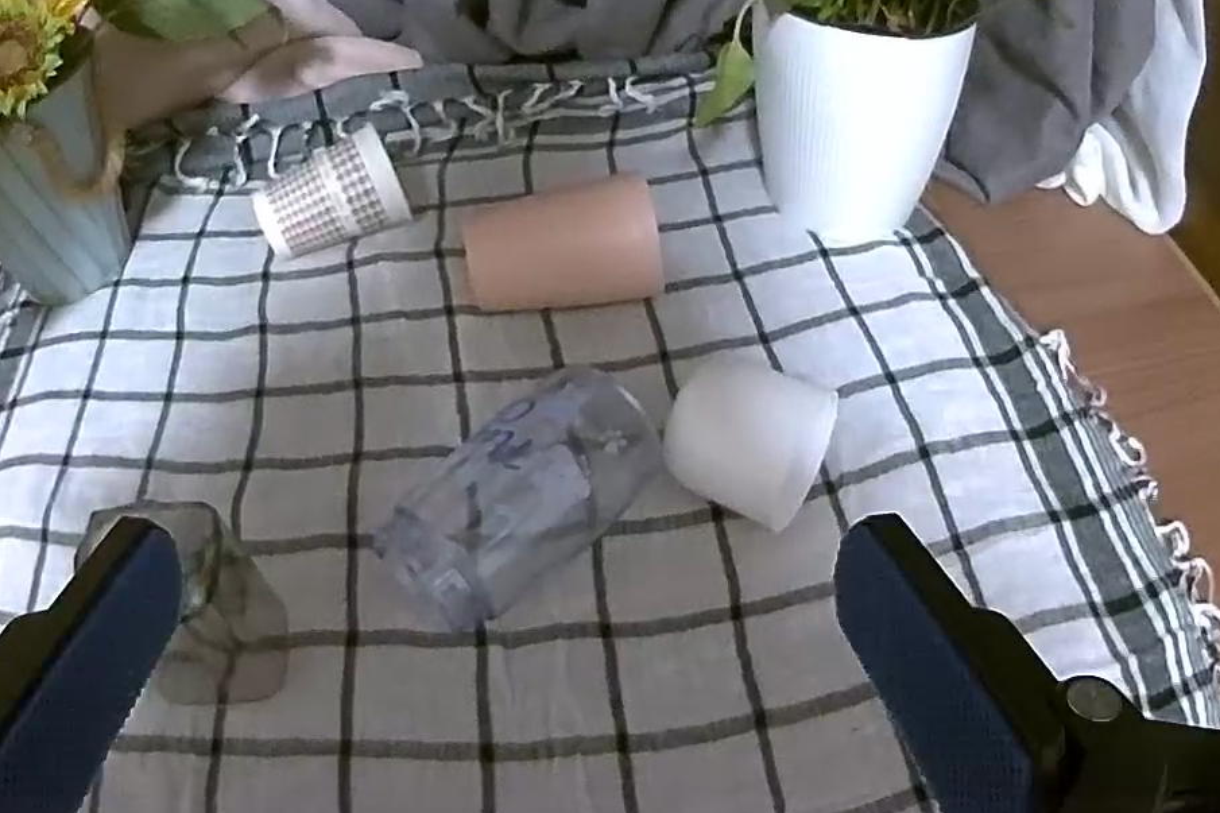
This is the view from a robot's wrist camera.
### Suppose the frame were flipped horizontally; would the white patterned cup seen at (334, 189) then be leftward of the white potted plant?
no

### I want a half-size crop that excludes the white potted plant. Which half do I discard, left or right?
right

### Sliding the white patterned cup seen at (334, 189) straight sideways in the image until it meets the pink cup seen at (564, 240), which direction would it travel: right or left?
right

